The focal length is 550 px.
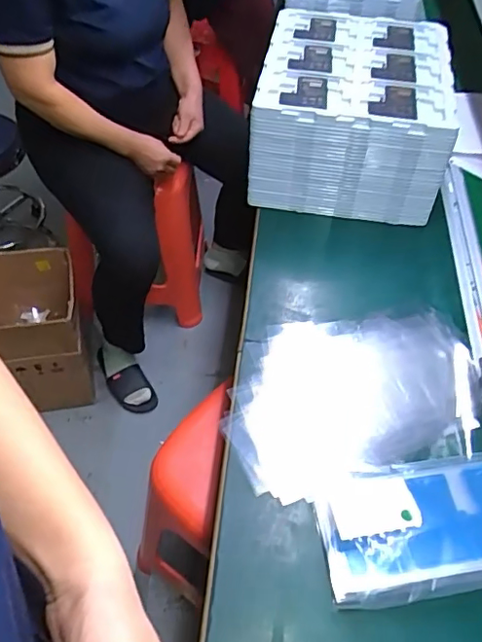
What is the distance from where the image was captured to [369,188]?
2.614ft

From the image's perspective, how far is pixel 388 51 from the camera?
0.84 m

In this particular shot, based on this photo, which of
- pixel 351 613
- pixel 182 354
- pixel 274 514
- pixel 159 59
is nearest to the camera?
pixel 351 613

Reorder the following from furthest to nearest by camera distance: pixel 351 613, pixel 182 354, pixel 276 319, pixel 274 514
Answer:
pixel 182 354 → pixel 276 319 → pixel 274 514 → pixel 351 613

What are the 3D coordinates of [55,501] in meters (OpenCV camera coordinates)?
(-0.104, 0.101, 0.306)

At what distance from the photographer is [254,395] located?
652 mm

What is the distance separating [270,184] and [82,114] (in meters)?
0.51

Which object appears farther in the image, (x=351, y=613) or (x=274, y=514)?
(x=274, y=514)

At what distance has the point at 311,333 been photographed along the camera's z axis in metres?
0.71

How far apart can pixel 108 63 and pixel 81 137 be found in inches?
5.97

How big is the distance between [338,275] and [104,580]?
57.9 cm

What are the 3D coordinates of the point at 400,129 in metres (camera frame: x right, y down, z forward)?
(0.212, -0.253, 0.729)

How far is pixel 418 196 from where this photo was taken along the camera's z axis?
0.79 metres

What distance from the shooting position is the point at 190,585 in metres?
1.01

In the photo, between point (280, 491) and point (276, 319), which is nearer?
point (280, 491)

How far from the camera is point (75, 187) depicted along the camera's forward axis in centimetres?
114.0

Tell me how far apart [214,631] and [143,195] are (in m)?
0.80

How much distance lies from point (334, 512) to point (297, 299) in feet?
0.98

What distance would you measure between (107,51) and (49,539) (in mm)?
1020

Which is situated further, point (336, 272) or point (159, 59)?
point (159, 59)

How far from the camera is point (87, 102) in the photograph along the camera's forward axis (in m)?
1.11

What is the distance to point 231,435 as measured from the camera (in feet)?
2.03

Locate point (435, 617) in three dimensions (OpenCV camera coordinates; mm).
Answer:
(177, 269, 488)
